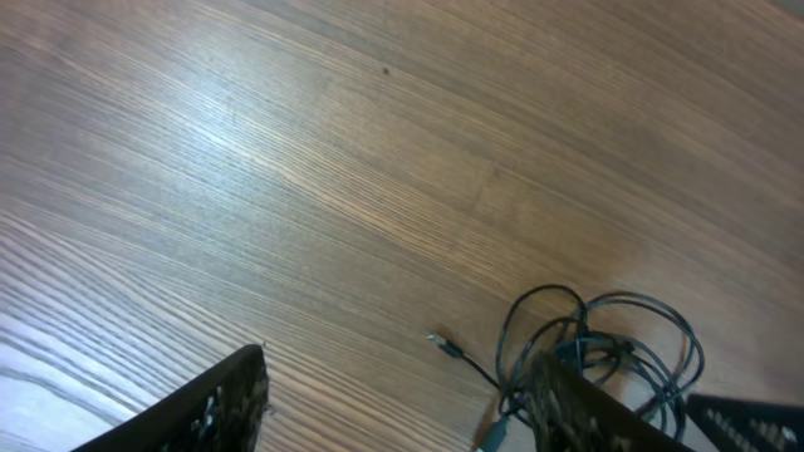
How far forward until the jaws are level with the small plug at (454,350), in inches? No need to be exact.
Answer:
8 inches along the approach axis.
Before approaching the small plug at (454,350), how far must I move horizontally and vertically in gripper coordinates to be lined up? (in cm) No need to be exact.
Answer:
Go 4 centimetres to the right and 18 centimetres down.
